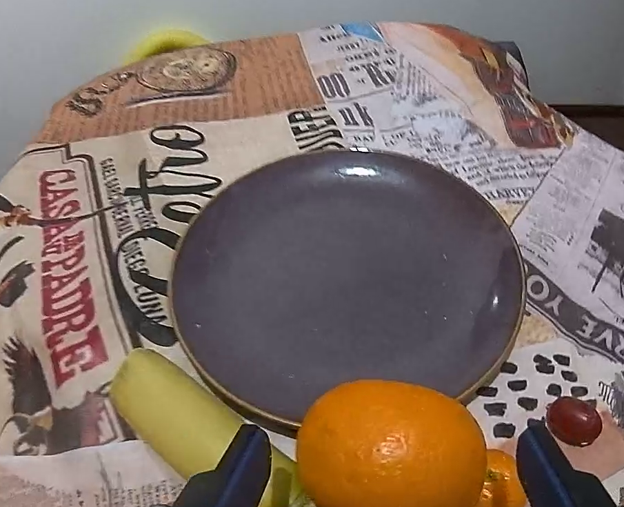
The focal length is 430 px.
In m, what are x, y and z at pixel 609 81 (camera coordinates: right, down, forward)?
(1.368, -0.915, 1.574)

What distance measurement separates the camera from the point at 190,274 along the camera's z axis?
0.736 feet

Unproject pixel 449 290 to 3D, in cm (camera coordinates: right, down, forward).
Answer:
(7.4, 1.9, 22.1)

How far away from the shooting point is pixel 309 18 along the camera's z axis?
3.855 ft

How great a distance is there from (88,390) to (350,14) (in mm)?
1317

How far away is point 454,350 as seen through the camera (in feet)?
0.62

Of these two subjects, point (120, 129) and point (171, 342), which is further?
point (120, 129)

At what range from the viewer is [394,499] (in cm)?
10.0

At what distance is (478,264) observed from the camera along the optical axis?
0.23 m

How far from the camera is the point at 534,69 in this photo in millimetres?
1472

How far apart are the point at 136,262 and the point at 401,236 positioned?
0.17 m

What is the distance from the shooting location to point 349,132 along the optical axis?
0.38m

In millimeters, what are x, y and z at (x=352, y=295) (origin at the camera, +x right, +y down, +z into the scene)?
(22, 22, 225)

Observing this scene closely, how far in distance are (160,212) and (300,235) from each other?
11.8 centimetres

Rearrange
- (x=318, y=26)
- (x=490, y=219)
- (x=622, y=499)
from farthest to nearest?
(x=318, y=26) > (x=490, y=219) > (x=622, y=499)

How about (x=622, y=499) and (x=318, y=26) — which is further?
(x=318, y=26)

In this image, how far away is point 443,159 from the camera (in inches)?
12.83

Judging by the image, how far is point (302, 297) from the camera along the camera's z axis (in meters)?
0.23

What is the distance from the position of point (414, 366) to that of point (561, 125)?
35.8cm

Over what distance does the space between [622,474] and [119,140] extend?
0.48 meters

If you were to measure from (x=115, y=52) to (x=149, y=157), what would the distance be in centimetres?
96.2

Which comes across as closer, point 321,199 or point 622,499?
point 622,499

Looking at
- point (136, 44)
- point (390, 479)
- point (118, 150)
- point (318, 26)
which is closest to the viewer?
point (390, 479)
